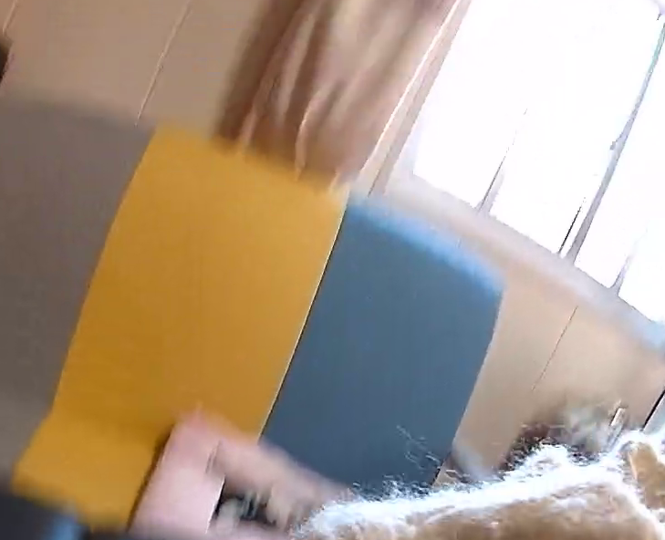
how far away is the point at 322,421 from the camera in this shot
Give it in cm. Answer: 106.5 centimeters
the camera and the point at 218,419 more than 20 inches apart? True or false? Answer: true
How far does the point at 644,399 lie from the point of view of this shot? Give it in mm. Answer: 1611 millimeters
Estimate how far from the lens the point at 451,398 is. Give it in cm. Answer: 113.6 centimeters
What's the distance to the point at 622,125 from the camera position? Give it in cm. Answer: 152.1 centimeters
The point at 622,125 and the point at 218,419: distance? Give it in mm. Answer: 1416 millimeters
